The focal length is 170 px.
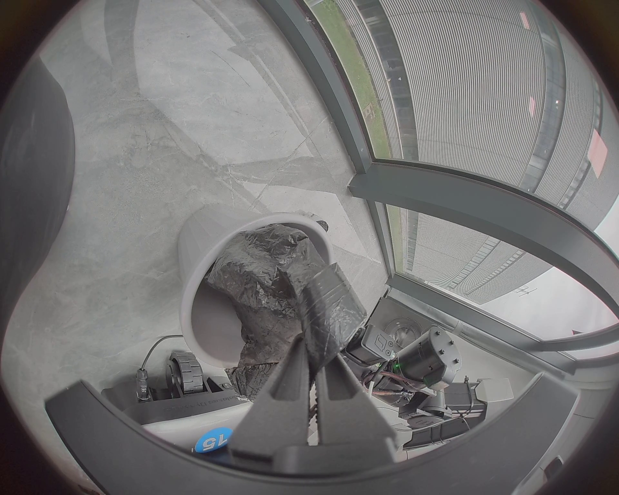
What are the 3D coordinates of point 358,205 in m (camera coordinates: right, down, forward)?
(0.221, -0.194, 0.730)

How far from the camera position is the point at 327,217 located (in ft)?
1.98

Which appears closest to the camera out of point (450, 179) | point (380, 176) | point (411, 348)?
point (411, 348)

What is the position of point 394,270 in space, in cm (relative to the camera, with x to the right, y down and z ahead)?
(89.2, 23.3, 164.0)

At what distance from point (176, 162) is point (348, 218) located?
63.3cm

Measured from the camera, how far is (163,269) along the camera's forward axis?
10.87 inches

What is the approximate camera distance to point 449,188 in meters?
0.41

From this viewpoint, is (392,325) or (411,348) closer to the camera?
(411,348)

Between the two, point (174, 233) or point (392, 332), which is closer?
point (174, 233)

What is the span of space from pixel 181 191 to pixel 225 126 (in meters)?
0.15

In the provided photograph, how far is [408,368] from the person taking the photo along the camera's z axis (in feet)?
0.46

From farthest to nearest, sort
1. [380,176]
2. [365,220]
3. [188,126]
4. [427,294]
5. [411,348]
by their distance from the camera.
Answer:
[427,294], [365,220], [380,176], [188,126], [411,348]

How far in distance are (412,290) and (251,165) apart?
1960mm

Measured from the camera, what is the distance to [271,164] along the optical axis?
1.232ft

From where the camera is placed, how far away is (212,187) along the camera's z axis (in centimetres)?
30.1

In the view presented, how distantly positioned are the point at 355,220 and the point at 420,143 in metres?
0.42

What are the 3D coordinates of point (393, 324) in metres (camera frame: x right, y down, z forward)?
(0.993, 0.903, 1.751)

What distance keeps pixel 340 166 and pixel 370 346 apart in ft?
1.85

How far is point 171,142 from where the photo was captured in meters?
0.21

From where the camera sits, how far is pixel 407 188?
19.14 inches

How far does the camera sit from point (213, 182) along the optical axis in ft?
0.98

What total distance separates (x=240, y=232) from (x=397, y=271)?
1.89m
